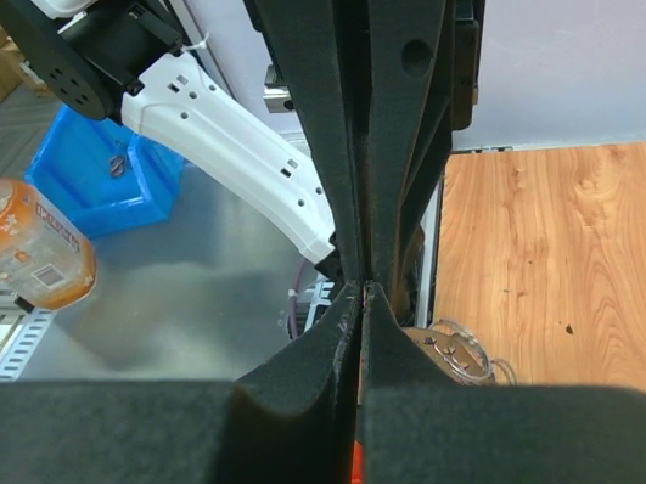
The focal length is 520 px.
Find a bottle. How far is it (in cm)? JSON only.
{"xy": [15, 232], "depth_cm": 55.2}
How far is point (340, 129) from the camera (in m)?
0.142
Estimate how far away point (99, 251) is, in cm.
70.4
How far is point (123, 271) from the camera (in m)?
0.669
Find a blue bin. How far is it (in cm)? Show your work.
Position in the image: (83, 159)
Endpoints: (39, 148), (169, 213)
Size in the image = √((169 - 39)² + (213 - 148)²) = 145 px
True size ≈ 19.0 cm
Distance = focal length · true size / size in the image = 520 · 19.0 / 145 = 68.1 cm
